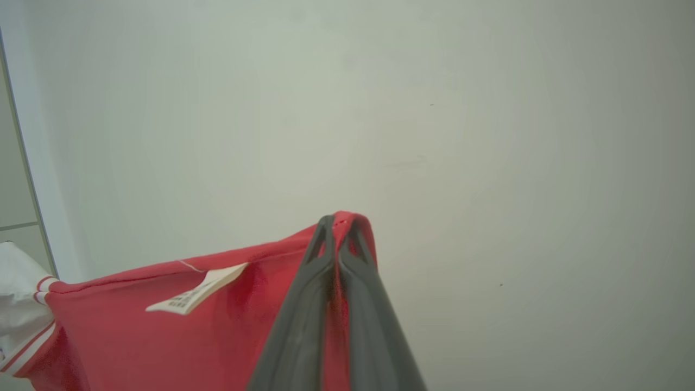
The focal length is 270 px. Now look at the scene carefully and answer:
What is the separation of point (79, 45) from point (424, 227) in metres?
0.889

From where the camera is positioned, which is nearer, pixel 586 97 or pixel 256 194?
pixel 586 97

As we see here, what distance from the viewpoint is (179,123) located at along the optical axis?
0.573 meters

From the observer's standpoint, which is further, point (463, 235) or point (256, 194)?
point (256, 194)

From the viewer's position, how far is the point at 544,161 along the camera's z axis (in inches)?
16.81

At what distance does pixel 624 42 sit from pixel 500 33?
180 millimetres

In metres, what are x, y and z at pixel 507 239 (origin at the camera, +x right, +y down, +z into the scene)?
(0.287, 0.078, 0.459)

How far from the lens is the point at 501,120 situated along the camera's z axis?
433 mm

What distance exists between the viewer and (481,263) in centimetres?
47.5

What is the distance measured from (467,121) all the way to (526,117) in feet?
0.301

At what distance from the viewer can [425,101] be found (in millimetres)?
458

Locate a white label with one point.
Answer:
(195,296)

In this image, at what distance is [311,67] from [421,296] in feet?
1.587

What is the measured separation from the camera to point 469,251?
47.7cm

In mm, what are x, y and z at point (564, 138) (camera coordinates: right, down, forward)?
(358, -92, 415)

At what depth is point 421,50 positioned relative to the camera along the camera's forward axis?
1.465ft

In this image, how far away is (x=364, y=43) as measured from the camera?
46.6 centimetres
